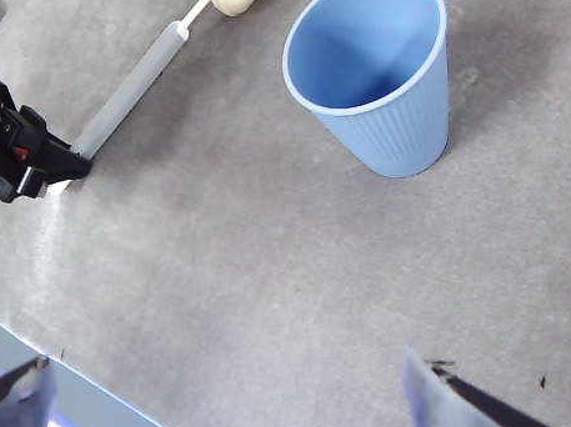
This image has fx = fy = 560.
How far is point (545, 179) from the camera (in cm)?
32.4
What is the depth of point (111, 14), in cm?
55.5
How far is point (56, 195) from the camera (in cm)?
52.1
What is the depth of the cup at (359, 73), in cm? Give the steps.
Actual size ≈ 8.0 cm
Edge pixels: (284, 76), (448, 71)
Size in the image = √((448 - 284)² + (76 - 71)²) = 164 px
Depth = focal length × actual size / size in the image = 560 × 8.0 / 164 = 27.3 cm
